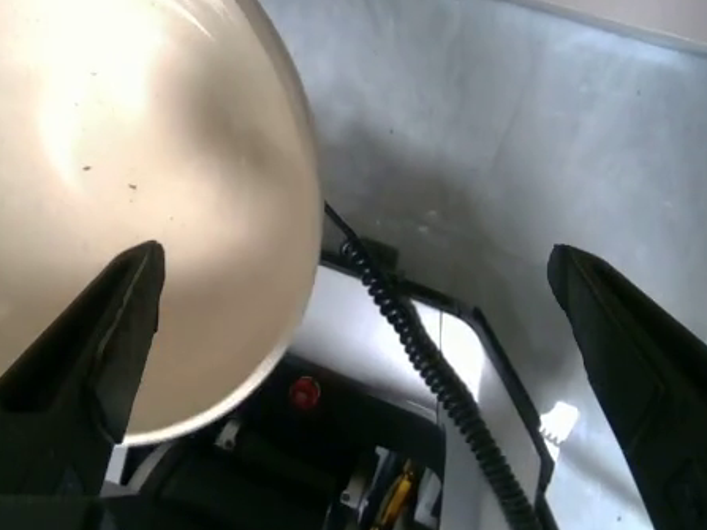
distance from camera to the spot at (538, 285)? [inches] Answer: Roughly 26.3in
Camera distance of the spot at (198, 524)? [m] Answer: Roughly 0.416m
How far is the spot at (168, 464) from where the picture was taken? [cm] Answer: Roughly 44.9cm
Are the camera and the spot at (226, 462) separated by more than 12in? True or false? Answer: True
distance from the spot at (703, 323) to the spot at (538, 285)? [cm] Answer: Roughly 19.0cm
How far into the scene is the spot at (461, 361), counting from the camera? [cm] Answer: Roughly 46.0cm
